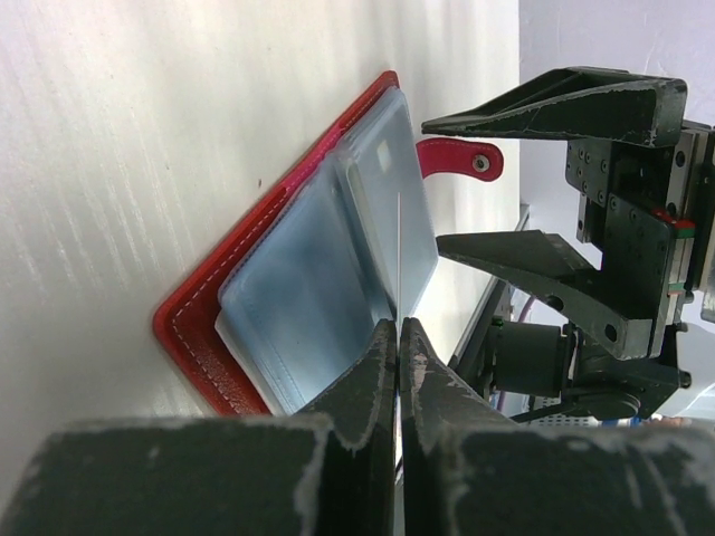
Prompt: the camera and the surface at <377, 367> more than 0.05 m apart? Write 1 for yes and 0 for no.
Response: 1

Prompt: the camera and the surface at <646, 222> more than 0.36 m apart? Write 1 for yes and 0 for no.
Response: 0

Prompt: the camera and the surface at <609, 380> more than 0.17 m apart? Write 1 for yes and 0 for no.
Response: 1

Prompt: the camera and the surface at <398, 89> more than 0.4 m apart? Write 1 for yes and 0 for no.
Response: 0

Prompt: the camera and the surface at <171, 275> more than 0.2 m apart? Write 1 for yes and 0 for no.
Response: 0

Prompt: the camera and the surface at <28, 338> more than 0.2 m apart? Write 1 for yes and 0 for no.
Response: 0

